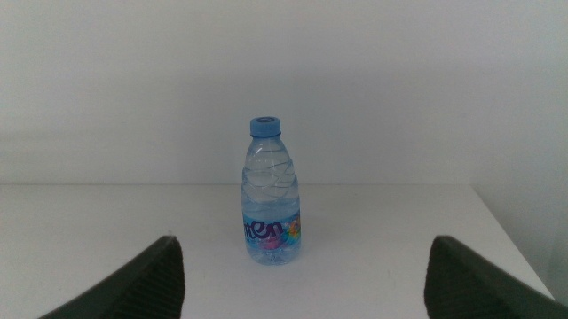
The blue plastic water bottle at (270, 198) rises one hundred sixty-one millimetres from the table.
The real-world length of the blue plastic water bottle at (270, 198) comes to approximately one hundred sixty-five millimetres.
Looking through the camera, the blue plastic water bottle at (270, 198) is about four hundred twenty-five millimetres away.
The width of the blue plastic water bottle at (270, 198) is sixty-two millimetres.
